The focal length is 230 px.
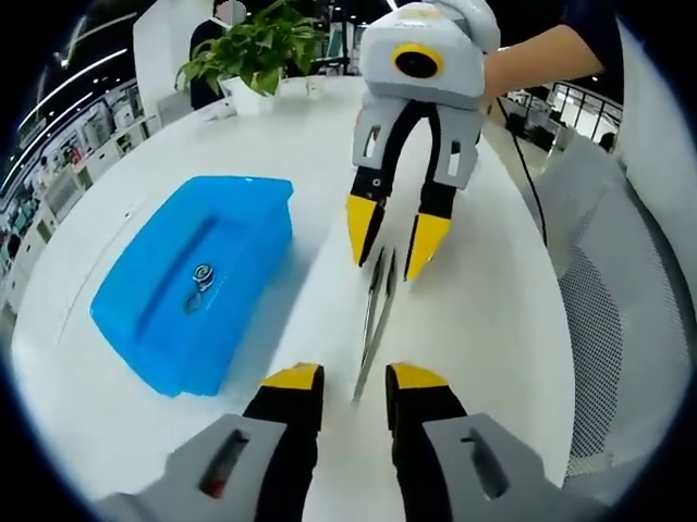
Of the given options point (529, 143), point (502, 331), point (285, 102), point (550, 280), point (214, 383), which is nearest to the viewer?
point (214, 383)

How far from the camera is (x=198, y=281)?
153 mm

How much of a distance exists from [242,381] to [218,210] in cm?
16.8

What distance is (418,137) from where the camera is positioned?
1.257 ft

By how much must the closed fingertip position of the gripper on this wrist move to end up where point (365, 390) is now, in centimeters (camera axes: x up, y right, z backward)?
(-1.9, 0.4, -0.8)

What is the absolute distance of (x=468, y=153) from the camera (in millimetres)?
124

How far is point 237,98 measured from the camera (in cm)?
46.2

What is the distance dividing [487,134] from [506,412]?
14.191 feet

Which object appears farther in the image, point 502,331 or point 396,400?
point 502,331

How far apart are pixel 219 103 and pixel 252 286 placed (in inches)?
27.53

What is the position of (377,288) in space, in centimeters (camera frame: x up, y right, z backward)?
(-1.9, 1.8, -17.1)

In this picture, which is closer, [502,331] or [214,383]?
[214,383]

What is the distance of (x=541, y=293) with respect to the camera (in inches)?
6.68

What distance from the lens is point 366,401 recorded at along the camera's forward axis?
120mm

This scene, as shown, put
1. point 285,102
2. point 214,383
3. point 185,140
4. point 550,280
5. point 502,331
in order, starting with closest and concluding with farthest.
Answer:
point 214,383 < point 502,331 < point 550,280 < point 185,140 < point 285,102

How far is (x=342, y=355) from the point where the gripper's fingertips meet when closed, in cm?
2.5

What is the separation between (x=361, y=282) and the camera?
0.571ft

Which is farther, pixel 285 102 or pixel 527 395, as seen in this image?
pixel 285 102

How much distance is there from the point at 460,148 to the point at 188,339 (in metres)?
0.19

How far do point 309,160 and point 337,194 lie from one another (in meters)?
0.10

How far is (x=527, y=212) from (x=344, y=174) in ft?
0.86

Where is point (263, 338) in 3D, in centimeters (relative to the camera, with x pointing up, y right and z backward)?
(-5.1, -6.1, -14.1)

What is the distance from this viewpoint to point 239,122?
0.46 m

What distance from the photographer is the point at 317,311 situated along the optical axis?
157mm

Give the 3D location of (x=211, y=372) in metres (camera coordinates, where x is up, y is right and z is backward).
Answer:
(-0.065, -0.084, -0.107)

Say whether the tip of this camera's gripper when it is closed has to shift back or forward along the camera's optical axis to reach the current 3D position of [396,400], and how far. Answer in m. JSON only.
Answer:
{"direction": "back", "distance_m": 0.038}

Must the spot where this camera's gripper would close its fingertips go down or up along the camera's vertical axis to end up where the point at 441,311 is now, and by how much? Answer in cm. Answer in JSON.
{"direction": "up", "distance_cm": 2.3}
